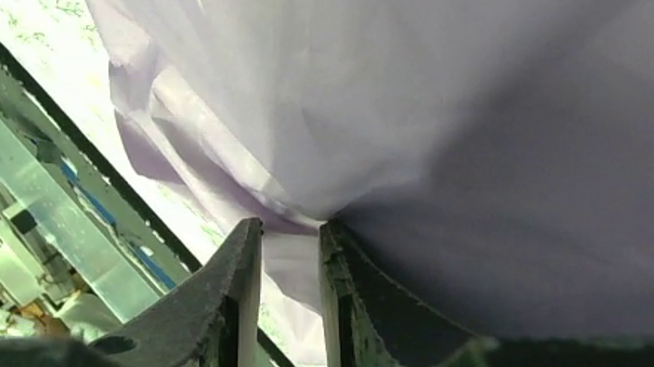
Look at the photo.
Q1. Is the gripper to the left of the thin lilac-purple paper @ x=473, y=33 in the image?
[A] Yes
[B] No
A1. [A]

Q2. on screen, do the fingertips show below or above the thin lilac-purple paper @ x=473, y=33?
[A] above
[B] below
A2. [B]

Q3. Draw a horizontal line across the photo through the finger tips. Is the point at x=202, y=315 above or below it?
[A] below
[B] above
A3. [A]

